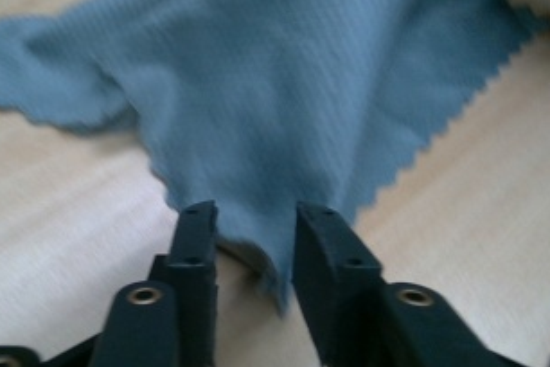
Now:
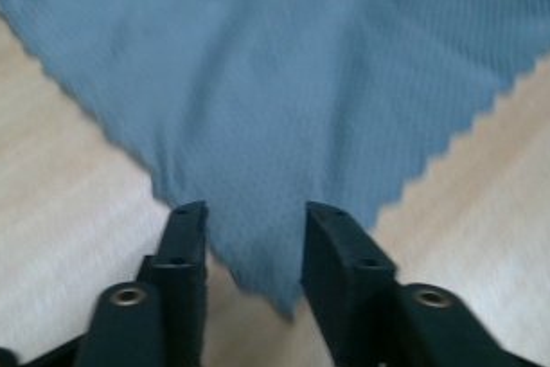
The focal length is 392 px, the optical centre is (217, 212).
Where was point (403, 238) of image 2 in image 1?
hidden
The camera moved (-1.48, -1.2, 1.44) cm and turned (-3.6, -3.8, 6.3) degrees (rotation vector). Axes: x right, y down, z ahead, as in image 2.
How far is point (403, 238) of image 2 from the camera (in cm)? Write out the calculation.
Match in image 1: hidden, so can't triangulate
Depth by eye ≈ 15.4 cm
